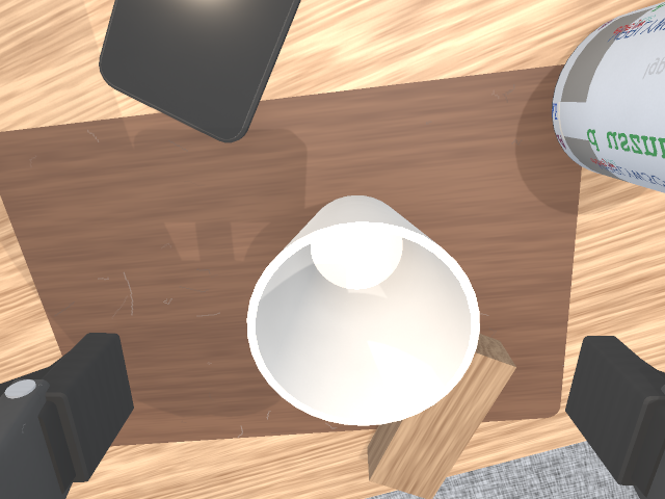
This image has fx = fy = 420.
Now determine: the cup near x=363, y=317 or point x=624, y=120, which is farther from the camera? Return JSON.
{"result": "cup near x=363, y=317"}
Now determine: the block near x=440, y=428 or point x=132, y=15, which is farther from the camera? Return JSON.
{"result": "block near x=440, y=428"}
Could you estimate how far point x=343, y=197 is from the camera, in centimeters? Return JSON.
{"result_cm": 22.5}
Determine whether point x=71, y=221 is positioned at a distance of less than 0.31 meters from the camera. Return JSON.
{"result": true}
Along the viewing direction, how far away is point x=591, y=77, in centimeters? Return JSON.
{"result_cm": 17.0}
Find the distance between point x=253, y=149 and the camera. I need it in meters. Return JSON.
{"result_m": 0.218}
